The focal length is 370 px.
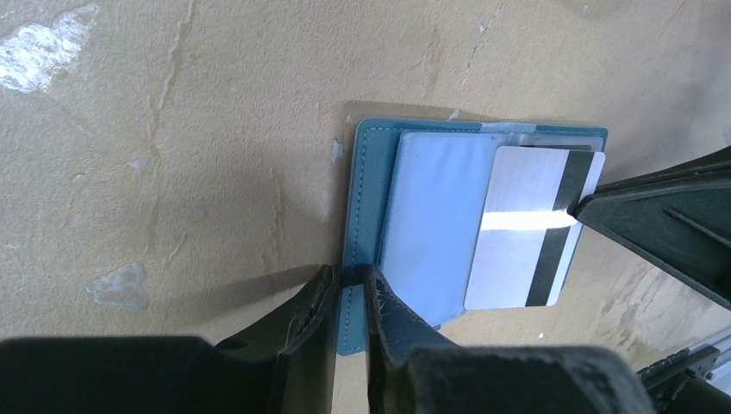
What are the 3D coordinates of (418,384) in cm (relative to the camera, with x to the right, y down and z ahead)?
(0.4, 1.5, 3.2)

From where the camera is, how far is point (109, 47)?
9.7 cm

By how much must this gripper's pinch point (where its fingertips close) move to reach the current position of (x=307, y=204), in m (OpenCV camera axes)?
(-0.016, -0.027, -0.008)

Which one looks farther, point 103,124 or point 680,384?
point 680,384

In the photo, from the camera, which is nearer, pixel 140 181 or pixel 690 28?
pixel 140 181

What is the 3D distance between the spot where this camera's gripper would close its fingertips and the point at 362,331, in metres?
0.04

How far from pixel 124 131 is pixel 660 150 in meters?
0.31

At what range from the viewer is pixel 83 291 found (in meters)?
0.11

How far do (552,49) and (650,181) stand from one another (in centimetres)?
7.7

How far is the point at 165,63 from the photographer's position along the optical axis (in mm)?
104

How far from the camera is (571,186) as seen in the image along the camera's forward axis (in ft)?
0.58

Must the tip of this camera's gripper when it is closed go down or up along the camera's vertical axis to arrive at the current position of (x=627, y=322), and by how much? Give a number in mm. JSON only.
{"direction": "down", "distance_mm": 75}

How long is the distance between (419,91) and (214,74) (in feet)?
0.25

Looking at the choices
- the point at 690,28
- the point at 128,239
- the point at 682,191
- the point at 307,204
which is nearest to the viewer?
the point at 128,239

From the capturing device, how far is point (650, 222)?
17.1 centimetres

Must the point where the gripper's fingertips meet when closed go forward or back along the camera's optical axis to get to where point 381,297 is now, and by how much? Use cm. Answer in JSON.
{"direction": "back", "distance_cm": 4.4}

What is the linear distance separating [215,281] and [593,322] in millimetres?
291

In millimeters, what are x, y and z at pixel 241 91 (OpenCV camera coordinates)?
(-41, -37, 116)

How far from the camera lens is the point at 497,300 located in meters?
0.19

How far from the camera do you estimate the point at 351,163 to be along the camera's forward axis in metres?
0.14

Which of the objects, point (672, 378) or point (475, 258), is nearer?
point (475, 258)

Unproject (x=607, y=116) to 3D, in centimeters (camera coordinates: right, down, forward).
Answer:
(13.5, -5.4, 21.0)

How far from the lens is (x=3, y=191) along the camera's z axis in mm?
97

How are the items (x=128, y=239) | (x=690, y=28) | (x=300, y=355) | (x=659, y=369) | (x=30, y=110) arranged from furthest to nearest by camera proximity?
(x=659, y=369)
(x=690, y=28)
(x=128, y=239)
(x=30, y=110)
(x=300, y=355)

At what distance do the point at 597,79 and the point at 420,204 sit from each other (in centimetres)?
12.8

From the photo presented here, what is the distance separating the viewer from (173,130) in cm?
11.1

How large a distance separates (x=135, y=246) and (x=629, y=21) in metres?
0.25
